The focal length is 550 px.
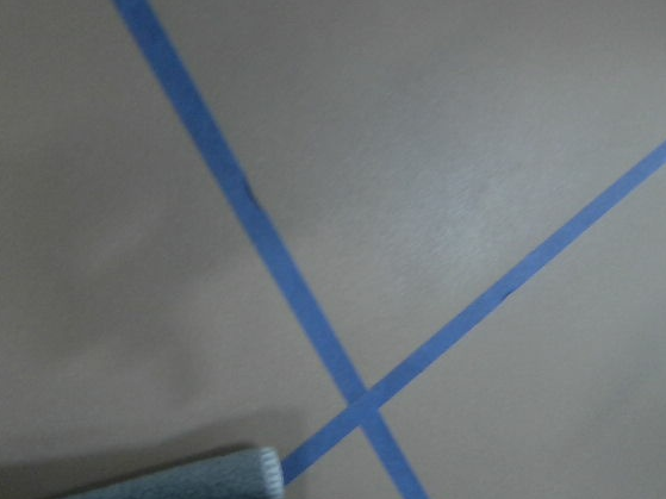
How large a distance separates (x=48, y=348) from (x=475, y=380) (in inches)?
6.76

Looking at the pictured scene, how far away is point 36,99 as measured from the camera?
0.167 metres

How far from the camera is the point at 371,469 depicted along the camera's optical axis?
226 millimetres

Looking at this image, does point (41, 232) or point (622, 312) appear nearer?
point (41, 232)

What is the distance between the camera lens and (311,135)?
20.5cm

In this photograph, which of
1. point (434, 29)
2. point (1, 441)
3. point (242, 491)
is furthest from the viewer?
point (434, 29)

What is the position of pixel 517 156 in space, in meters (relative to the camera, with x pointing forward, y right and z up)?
(0.246, 0.082, 0.041)

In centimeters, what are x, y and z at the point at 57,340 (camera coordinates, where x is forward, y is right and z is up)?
(17.4, -8.7, -2.9)

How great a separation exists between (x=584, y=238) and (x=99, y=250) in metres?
0.215

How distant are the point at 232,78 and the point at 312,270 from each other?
2.91 inches

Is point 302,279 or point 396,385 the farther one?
point 396,385

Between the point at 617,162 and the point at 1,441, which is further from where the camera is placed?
the point at 617,162

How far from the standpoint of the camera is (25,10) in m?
0.165

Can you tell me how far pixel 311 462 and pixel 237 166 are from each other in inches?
4.61

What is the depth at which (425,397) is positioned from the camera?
0.769 feet

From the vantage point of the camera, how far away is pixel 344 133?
210 mm

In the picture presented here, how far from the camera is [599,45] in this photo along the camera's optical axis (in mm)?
260

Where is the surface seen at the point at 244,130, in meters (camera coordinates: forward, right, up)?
(0.194, -0.031, 0.041)

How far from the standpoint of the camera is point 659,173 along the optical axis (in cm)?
28.5

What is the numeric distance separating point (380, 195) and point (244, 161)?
0.183 ft

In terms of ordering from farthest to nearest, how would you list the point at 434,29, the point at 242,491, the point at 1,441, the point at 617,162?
1. the point at 617,162
2. the point at 434,29
3. the point at 242,491
4. the point at 1,441

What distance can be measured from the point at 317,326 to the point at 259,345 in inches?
0.93

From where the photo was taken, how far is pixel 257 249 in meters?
0.199
